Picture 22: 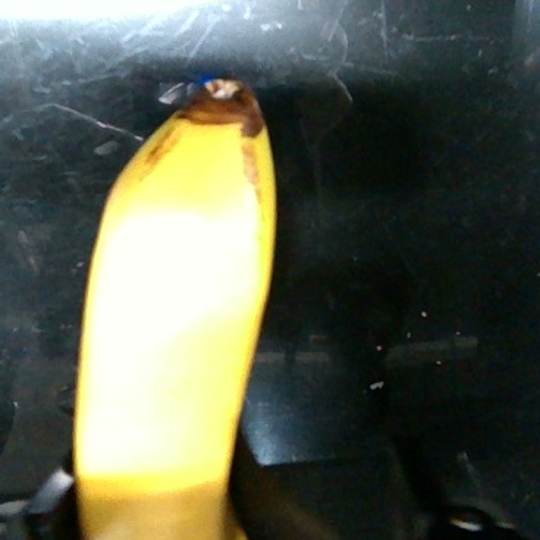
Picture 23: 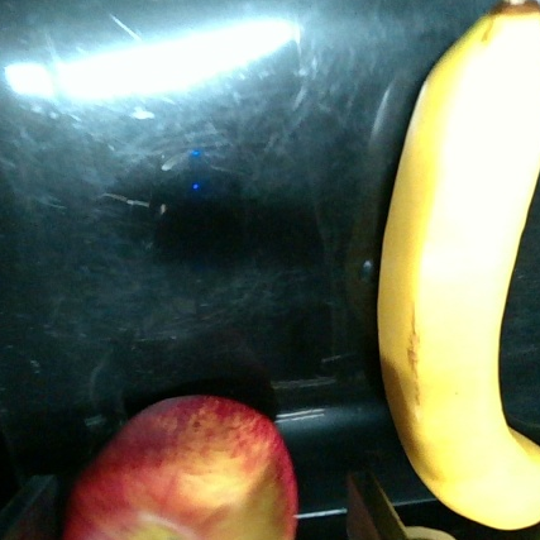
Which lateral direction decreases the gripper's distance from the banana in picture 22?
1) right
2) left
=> 2) left
